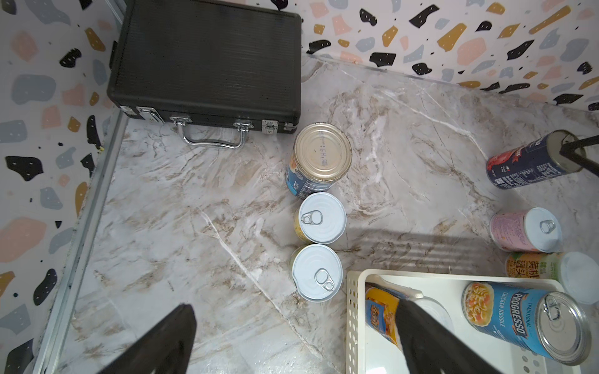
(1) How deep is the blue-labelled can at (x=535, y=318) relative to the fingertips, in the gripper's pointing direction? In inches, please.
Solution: approx. 4.6 in
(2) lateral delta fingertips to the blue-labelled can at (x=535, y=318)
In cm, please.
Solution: right 32.1 cm
